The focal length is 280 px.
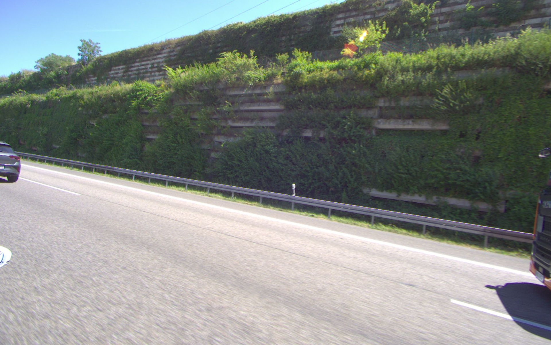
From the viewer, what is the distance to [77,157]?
105ft

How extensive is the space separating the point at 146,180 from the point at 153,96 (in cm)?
882

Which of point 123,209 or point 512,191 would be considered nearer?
point 123,209

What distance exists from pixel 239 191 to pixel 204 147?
8.04 metres

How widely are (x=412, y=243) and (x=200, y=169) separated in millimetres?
16323

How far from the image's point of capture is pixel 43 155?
113 ft

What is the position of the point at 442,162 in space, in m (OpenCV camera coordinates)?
(8.01, -0.85, 13.73)

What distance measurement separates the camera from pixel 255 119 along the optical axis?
20193 mm

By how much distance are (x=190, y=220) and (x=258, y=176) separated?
1021 centimetres

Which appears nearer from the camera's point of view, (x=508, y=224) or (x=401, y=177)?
(x=508, y=224)

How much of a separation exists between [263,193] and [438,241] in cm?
826

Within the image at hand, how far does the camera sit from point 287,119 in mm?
18641

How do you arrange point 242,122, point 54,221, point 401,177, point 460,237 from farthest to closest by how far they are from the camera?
1. point 242,122
2. point 401,177
3. point 460,237
4. point 54,221

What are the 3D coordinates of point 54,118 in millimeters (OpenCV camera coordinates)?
(-29709, -7971, 37776)

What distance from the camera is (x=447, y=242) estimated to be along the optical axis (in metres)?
10.2

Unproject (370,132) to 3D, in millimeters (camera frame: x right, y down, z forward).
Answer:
(5300, -2573, 15949)

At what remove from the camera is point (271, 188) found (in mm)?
18229

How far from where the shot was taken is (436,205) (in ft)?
46.7

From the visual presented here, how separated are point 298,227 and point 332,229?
1.35 meters

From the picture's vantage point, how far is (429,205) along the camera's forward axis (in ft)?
47.3

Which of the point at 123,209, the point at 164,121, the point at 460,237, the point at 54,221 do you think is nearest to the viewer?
the point at 54,221

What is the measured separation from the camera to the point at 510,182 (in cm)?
1234

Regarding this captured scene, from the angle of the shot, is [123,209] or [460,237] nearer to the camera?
[123,209]
